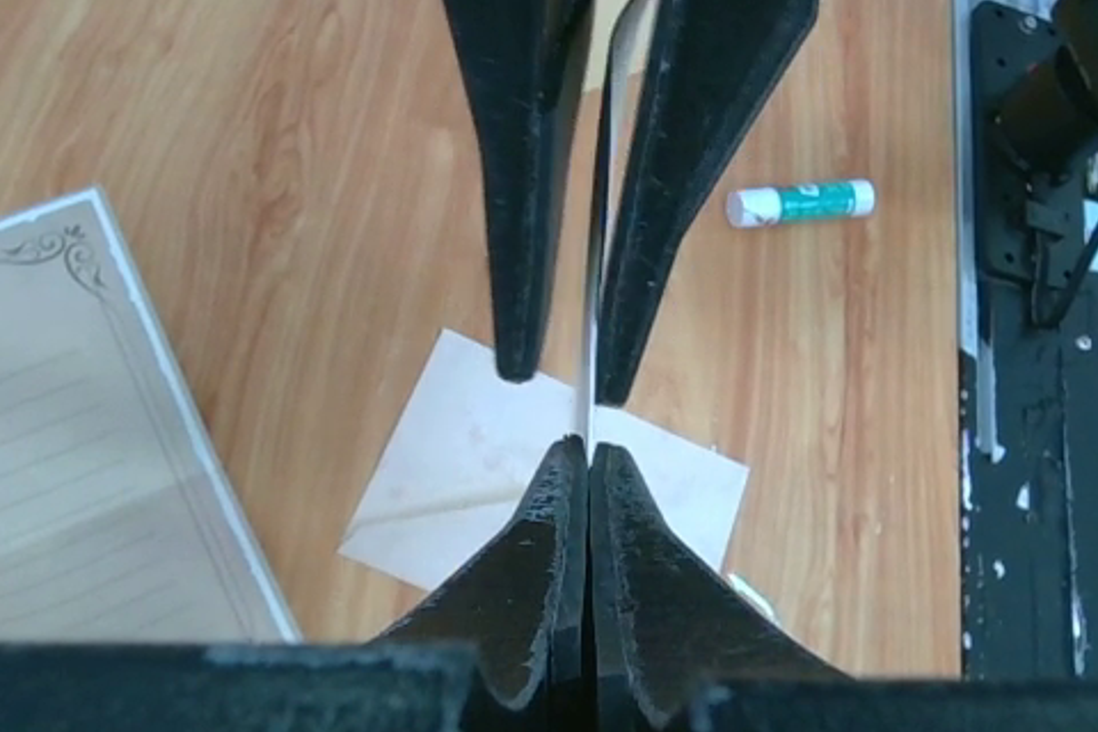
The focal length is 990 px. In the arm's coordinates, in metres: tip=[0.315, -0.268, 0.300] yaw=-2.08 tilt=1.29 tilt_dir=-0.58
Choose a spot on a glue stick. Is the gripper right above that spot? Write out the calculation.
Glue stick: pixel (760, 207)
Where the gripper would land: (422, 647)
Offset right in the picture ≈ 0.157 m
Offset up in the picture ≈ 0.224 m
Picture right, in the arm's axes = (cos(yaw), sin(yaw)) = (cos(-2.08), sin(-2.08)) = (-0.487, -0.873)
Picture up, in the arm's axes = (-sin(yaw), cos(yaw)) = (0.873, -0.487)
Move = offset right × picture right + offset up × picture up = 0.157 × (-0.487, -0.873) + 0.224 × (0.873, -0.487) = (0.119, -0.246) m
Target = tip + move = (0.315, -0.268) + (0.119, -0.246) = (0.434, -0.514) m
Length of the move = √(0.119² + (-0.246)²) = 0.273 m
Lined up (within 0.02 m)? 0.273 ≥ 0.02, so no
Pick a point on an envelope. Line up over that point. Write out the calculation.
Envelope: pixel (476, 431)
Where the gripper would land: (422, 647)
Offset right in the picture ≈ 0.018 m
Offset up in the picture ≈ 0.096 m
Picture right, in the arm's axes = (cos(yaw), sin(yaw)) = (cos(-2.08), sin(-2.08)) = (-0.487, -0.873)
Picture up, in the arm's axes = (-sin(yaw), cos(yaw)) = (0.873, -0.487)
Move = offset right × picture right + offset up × picture up = 0.018 × (-0.487, -0.873) + 0.096 × (0.873, -0.487) = (0.075, -0.062) m
Target = tip + move = (0.315, -0.268) + (0.075, -0.062) = (0.390, -0.330) m
Length of the move = √(0.075² + (-0.062)²) = 0.097 m
Lined up to begin with (within 0.02 m)? 0.097 ≥ 0.02, so no
